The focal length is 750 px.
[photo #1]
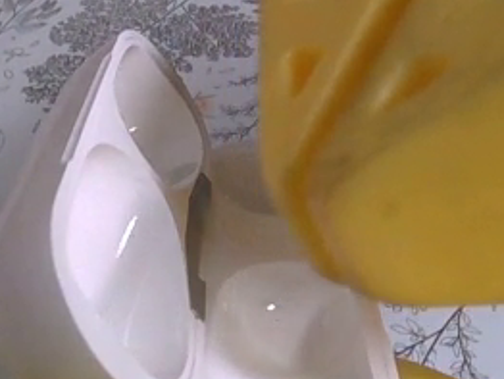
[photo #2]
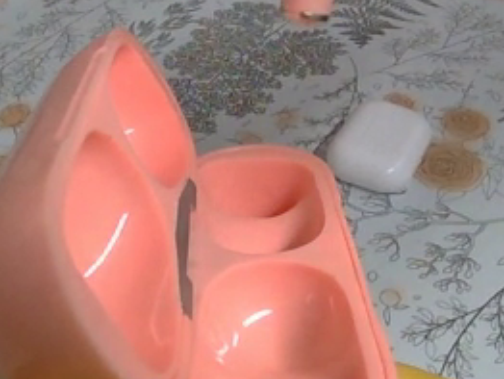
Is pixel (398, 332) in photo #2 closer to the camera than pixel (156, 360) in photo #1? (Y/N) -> N.
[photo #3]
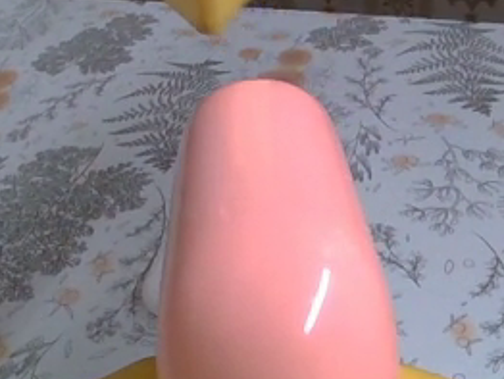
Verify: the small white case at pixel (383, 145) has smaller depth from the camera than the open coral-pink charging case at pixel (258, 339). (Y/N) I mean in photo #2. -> N.
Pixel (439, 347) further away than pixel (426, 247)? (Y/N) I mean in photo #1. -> Y.
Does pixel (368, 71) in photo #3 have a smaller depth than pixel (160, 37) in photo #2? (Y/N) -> N.
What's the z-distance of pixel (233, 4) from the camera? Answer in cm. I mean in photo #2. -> 52.1 cm.
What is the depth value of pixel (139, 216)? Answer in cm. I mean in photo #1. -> 7.5 cm.
